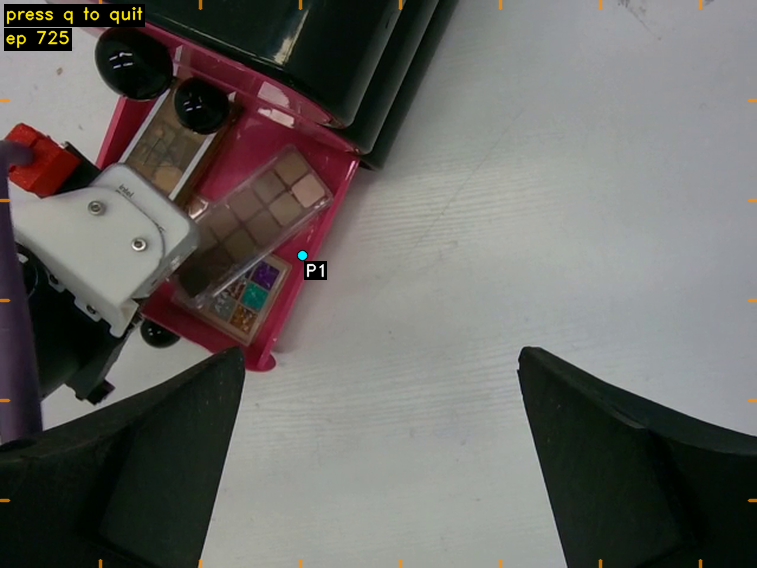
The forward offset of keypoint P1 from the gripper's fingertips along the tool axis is 16.3cm.
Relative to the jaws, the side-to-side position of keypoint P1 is 5.6cm left.
